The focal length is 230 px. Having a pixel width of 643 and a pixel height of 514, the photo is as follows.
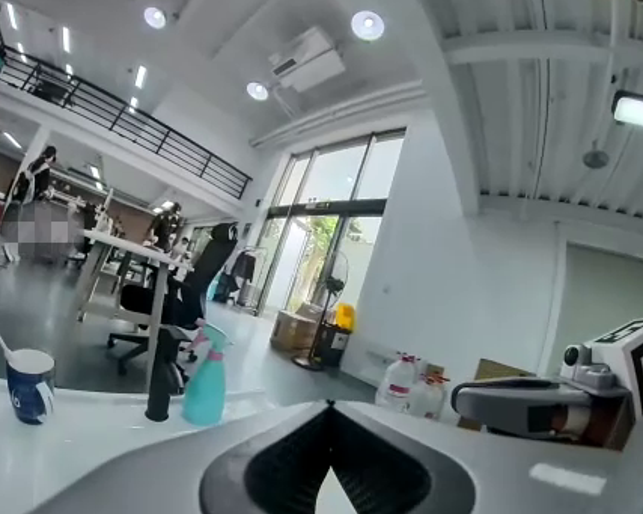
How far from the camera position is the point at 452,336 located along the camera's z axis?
2.249 m

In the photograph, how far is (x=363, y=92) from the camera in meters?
4.490

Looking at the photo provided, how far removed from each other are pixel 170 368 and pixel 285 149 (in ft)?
21.670

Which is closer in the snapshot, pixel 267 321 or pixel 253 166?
pixel 267 321

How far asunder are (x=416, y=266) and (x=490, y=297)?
3.223 feet

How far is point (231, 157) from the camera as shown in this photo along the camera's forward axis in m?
6.167

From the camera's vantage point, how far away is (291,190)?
575.8cm

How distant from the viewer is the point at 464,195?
7.497 feet

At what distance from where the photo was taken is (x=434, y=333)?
2.382 meters

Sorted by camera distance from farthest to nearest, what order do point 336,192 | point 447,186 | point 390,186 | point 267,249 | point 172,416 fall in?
point 267,249 > point 336,192 > point 390,186 > point 447,186 > point 172,416

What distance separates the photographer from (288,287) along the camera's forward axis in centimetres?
494.8

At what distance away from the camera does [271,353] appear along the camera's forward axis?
253.6cm

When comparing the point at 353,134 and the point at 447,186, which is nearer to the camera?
the point at 447,186

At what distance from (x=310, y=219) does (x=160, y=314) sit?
421.7cm

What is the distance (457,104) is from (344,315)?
2697mm

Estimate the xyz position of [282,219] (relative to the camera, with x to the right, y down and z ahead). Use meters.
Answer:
(-0.939, -0.920, 5.498)

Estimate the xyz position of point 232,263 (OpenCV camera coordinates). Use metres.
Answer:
(-2.251, 0.114, 5.592)

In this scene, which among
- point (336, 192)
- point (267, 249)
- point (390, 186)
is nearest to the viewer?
point (390, 186)

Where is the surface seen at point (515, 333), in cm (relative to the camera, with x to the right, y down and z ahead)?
(204.7, 73.2, 184.7)

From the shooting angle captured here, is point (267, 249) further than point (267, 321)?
Yes

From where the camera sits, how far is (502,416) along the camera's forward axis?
4.37 inches

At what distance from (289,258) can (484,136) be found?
418.4cm

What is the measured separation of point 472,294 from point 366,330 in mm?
1394
